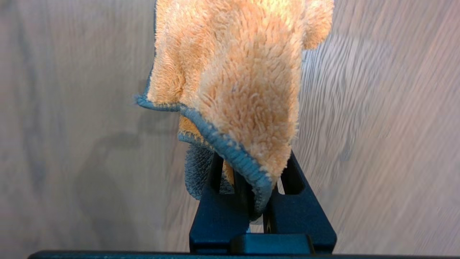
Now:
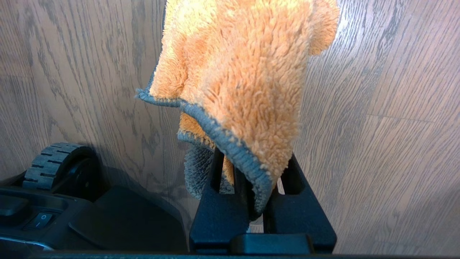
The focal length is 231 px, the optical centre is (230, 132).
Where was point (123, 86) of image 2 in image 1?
[16, 215]
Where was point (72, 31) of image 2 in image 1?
out of view
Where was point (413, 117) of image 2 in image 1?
[370, 227]
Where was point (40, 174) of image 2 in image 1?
out of view
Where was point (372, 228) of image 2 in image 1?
out of view
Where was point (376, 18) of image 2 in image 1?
[328, 142]
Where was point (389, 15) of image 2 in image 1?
[341, 139]
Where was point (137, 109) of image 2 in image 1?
[41, 239]
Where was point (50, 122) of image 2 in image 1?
out of view
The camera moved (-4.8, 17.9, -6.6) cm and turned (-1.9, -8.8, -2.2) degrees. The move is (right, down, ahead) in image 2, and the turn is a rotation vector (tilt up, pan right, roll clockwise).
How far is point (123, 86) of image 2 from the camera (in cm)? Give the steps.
Match in image 1: (16, 215)
Lens distortion: small
Corrected for the turn = (16, 215) rotated by (1.9, 8.8, 2.2) degrees = (73, 191)
Parallax in y = 191 - 86 = 105 px
Pixels from centre = 191 - 132 = 59 px
Depth = (focal length × move down - pixels from centre × move ahead) / parallax = (231 × 17.9 - 59 × (-6.6)) / 105 = (4134.9 - (-389.4)) / 105 = 4524.3 / 105 = 43.1 cm
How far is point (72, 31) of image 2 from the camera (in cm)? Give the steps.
Match in image 1: out of view, so can't triangulate
Depth by eye ≈ 39.4 cm
